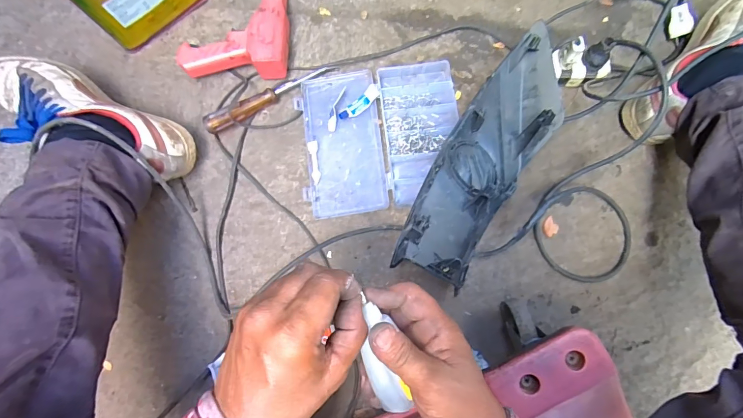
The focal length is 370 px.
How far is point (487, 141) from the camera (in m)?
0.46
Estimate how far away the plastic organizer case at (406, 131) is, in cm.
53.1
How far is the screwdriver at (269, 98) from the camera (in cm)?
54.5
